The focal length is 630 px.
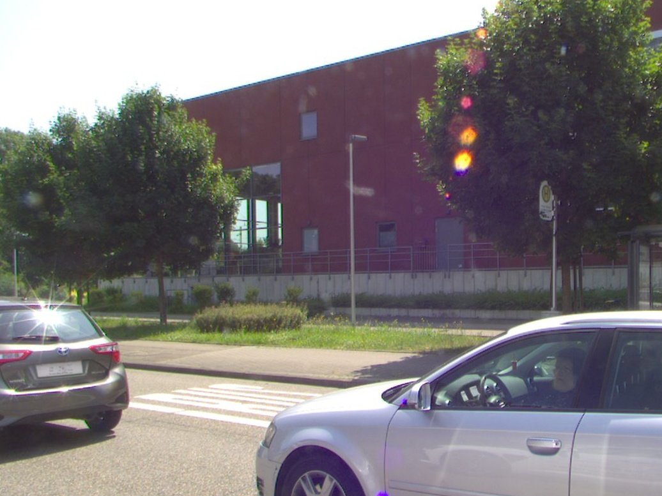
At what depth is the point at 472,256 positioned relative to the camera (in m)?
27.4

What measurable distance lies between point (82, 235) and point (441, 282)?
541 inches

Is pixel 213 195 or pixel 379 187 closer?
pixel 213 195

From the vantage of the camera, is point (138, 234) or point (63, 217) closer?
point (138, 234)

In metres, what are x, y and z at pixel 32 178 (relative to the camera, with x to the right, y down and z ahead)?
(-11.19, -2.48, 25.98)

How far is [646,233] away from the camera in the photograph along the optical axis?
11.2 m

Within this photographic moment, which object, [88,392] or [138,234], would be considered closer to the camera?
[88,392]

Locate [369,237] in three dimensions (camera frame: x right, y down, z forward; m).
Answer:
(1.94, -0.52, 31.07)

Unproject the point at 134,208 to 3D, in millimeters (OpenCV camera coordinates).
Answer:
(-6371, -1212, 21995)

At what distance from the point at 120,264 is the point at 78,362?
16.7 m

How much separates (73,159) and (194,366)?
16066 millimetres

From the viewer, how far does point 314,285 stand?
3099 centimetres

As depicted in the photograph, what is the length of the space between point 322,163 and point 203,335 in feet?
54.2

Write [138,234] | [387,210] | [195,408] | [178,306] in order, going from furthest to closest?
[178,306] > [387,210] > [138,234] > [195,408]

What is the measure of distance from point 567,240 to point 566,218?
1.59ft

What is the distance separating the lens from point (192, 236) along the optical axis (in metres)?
22.6

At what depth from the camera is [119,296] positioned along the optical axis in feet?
122

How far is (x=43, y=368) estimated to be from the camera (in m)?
6.62

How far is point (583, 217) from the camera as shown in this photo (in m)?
12.4

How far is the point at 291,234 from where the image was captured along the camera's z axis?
3437cm

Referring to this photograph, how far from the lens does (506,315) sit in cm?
2297

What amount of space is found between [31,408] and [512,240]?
35.1 ft

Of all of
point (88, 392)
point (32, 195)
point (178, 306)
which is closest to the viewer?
point (88, 392)
